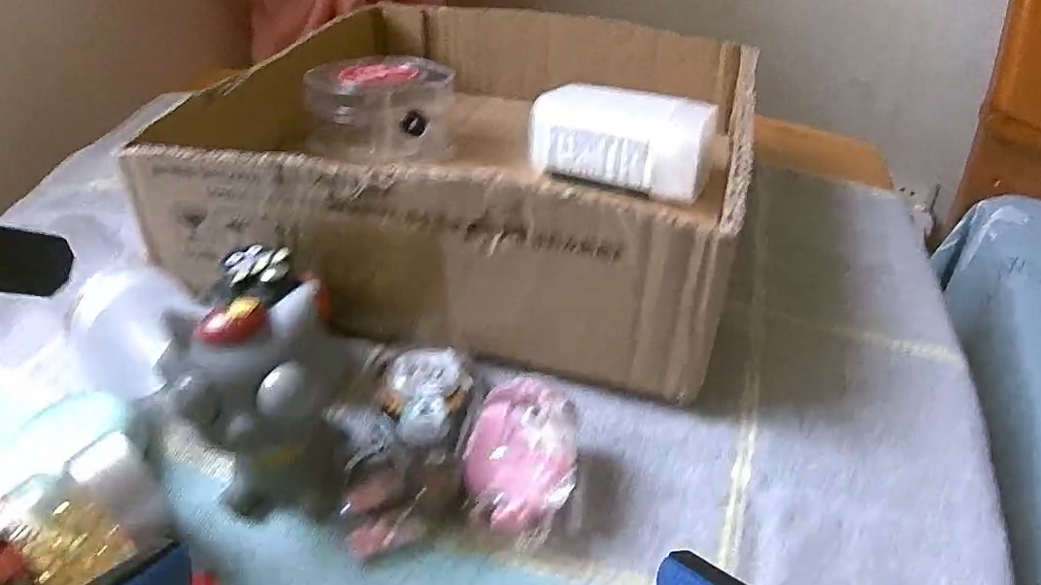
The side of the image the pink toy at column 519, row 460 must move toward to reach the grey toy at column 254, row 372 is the left.
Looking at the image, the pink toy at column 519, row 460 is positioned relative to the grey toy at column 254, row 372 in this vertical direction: down.
